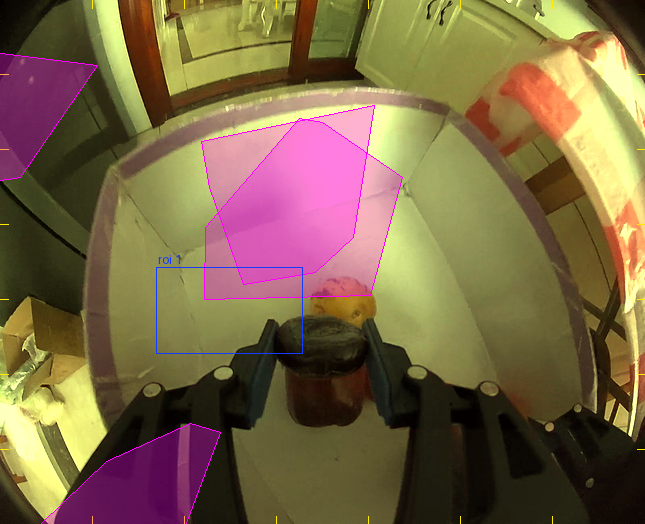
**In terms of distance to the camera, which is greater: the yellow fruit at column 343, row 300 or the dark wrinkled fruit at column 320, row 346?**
The yellow fruit.

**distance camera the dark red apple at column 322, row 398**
12.5 cm.

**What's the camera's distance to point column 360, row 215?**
23.3 cm.

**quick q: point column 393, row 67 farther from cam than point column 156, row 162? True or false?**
True.

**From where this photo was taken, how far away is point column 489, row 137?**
16.1 cm.

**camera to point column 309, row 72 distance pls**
105.5 cm.

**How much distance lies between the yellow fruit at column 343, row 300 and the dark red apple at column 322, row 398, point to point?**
6.4 cm.

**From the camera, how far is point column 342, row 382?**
13.0 cm.

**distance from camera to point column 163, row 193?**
12.7 cm.

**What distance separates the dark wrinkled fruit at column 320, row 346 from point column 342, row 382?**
4.9 cm.

